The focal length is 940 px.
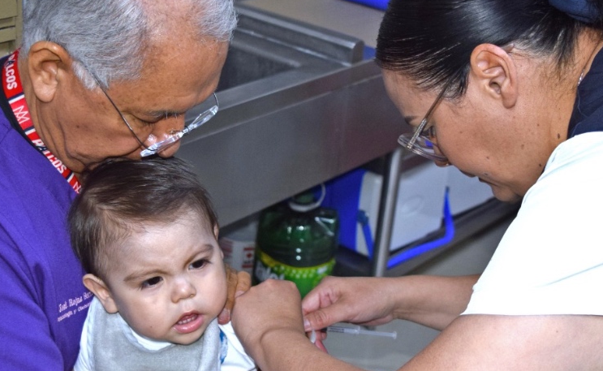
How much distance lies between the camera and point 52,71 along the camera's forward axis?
120cm

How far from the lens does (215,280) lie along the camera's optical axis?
4.53 feet

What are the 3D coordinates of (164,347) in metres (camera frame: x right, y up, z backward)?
(-0.21, -0.24, -1.41)

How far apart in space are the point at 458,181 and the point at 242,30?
1.12 m

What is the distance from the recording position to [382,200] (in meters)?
2.92

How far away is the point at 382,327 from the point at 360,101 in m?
0.91

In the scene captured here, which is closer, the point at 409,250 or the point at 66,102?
the point at 66,102

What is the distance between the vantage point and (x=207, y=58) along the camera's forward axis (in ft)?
3.98

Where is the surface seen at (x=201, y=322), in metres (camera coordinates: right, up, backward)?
(-0.15, -0.20, -1.38)

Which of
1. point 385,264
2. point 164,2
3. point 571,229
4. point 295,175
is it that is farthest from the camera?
point 385,264

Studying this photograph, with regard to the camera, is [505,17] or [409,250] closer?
[505,17]

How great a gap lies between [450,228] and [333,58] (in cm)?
88

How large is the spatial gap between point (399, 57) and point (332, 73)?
1105mm

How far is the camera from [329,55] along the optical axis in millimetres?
2473

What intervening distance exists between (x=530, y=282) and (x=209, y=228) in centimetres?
57

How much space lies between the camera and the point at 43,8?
1.18 metres

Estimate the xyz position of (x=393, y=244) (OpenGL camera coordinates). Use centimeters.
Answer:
(30, -20, -310)

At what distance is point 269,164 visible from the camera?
7.58 feet

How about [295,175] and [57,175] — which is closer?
[57,175]

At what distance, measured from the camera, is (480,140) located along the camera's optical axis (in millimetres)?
1259

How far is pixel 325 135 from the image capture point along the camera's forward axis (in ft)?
8.03

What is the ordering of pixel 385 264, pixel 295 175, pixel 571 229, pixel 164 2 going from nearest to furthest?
pixel 571 229, pixel 164 2, pixel 295 175, pixel 385 264

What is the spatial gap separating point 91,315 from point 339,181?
5.68 feet
